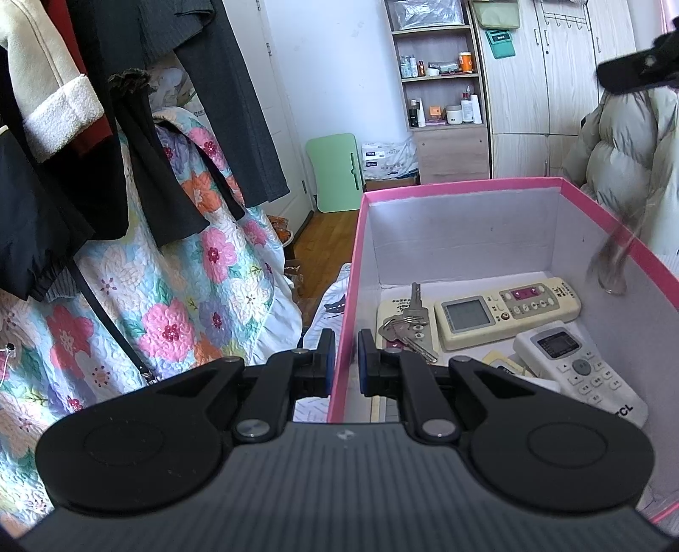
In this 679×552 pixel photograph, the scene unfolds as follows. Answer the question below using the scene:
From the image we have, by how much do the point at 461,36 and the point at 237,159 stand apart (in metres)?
1.589

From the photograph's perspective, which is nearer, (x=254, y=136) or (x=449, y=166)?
(x=254, y=136)

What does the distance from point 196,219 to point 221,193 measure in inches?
7.87

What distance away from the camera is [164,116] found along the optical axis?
0.721 m

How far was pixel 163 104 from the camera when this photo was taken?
73.5 centimetres

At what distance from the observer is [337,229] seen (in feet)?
7.134

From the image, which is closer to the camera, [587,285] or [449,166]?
[587,285]

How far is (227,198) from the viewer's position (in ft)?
3.127

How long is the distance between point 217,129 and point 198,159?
0.125m

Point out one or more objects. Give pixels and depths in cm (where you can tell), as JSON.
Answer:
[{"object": "cream remote", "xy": [505, 308], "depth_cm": 24.9}, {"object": "floral quilt", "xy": [149, 297], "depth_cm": 59.7}, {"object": "white TCL remote", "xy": [582, 374], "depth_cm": 16.0}, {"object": "pink box", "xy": [464, 187], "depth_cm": 26.9}, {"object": "green board", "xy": [335, 174], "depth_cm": 230.9}, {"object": "puffy coat", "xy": [624, 161]}]

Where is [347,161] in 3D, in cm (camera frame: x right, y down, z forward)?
(2.8, -72.2, 223.9)

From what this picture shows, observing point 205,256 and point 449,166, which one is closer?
point 205,256

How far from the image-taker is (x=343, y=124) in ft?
6.882

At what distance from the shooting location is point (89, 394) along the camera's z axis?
0.454 metres

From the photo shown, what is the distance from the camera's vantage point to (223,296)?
940 mm

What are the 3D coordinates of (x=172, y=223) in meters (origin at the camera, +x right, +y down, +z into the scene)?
(-0.436, -0.096, 0.723)

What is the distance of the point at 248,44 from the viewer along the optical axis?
1569 millimetres

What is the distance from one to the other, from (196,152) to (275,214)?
1052 mm
